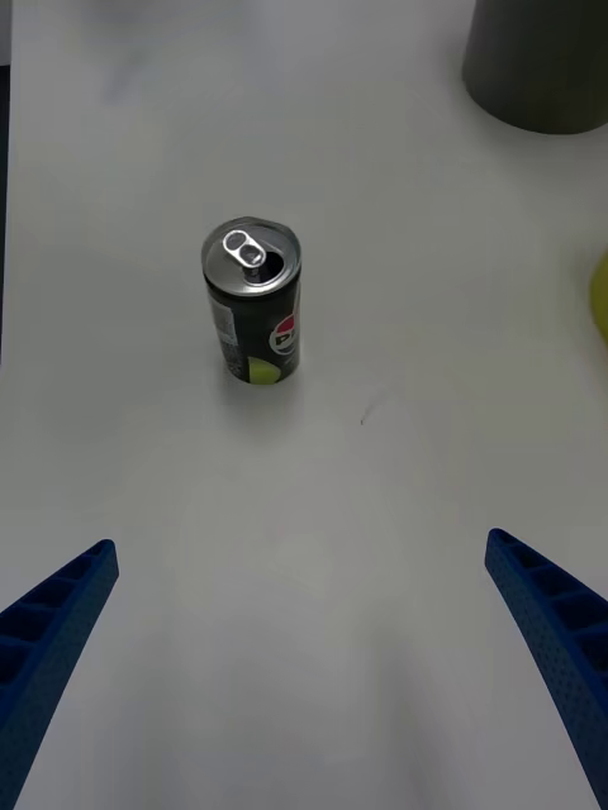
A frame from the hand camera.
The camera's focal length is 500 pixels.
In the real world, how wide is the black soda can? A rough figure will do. 5 cm
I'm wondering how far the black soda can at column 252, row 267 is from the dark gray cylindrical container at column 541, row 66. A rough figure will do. 34 cm
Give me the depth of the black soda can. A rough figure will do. 25 cm
